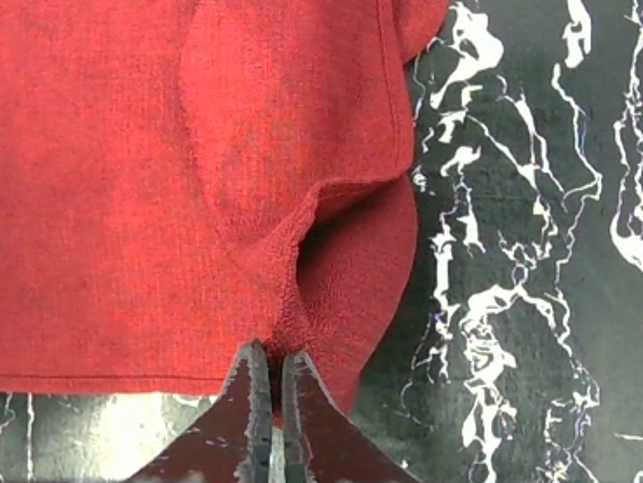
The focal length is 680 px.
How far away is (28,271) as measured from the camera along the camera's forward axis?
0.386 metres

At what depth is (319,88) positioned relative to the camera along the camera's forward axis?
0.335 meters

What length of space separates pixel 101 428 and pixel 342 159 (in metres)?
0.200

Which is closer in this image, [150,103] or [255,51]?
[255,51]

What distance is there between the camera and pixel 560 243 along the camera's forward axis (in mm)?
363

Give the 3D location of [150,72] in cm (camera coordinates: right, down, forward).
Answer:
(-9.8, -9.6, 39.0)

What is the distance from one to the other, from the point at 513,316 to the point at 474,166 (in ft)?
0.269

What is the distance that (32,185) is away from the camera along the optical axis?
0.390 m

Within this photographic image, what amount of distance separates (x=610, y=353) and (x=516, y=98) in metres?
0.142

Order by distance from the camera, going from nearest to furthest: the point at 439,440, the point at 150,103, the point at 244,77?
the point at 244,77 < the point at 439,440 < the point at 150,103

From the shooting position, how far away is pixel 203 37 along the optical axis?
0.344 metres

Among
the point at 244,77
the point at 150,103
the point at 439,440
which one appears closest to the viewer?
the point at 244,77

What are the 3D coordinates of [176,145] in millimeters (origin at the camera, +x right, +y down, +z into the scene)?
(-82, -54, 385)

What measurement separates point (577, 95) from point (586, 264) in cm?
8.9

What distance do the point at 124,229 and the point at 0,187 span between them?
81mm

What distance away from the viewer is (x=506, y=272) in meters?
0.364

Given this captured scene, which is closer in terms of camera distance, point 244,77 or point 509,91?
point 244,77

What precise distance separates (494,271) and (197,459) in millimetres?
300

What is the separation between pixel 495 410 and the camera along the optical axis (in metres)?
0.358

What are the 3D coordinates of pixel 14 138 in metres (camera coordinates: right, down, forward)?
(-0.180, -0.060, 0.394)

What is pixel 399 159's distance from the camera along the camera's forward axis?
350 millimetres

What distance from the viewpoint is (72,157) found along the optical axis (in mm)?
390

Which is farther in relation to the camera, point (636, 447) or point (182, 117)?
point (182, 117)
